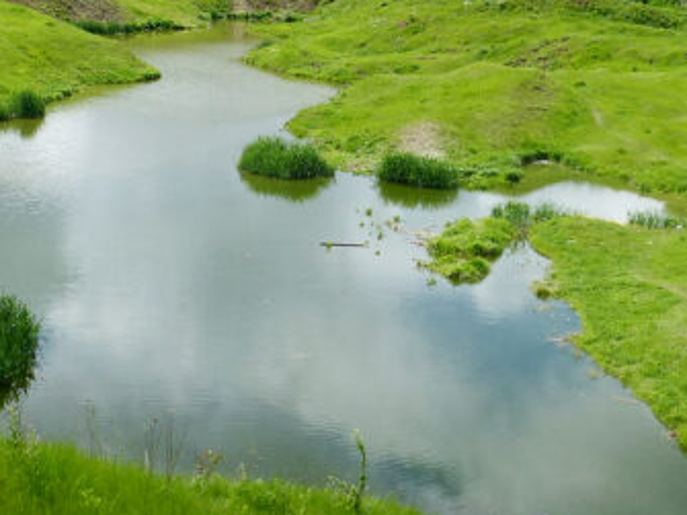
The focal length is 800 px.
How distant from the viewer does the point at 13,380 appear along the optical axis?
24.0 m

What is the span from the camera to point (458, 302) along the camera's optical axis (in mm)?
31868

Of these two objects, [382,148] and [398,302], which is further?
[382,148]

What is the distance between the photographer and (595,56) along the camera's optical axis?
69.8 metres

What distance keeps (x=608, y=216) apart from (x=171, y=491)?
121 ft

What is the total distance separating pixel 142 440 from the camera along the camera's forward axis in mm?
21755

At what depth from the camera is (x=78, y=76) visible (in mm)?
75008

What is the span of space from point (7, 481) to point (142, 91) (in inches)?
2727

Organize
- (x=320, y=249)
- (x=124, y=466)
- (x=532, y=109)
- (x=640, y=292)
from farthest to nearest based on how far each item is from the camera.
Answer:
(x=532, y=109)
(x=320, y=249)
(x=640, y=292)
(x=124, y=466)

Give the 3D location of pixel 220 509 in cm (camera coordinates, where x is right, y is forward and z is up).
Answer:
(-156, 1046, -318)

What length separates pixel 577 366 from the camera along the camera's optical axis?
27.1 meters

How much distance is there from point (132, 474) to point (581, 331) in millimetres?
22326

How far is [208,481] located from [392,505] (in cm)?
369

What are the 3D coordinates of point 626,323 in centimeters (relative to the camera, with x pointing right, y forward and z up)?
(1017, 2887, -232)

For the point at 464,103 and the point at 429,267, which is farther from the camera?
the point at 464,103

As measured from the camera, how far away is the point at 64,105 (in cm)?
6686

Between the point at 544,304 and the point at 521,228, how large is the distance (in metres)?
9.05

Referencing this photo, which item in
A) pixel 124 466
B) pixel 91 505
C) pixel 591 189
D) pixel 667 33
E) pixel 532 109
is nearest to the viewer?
pixel 91 505

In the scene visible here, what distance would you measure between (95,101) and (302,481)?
185ft

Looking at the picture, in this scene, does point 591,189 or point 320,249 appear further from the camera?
point 591,189

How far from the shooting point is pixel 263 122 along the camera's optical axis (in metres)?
62.5

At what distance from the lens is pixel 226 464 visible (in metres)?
20.7

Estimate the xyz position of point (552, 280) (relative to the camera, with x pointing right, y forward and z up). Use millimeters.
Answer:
(8854, 33884, -916)
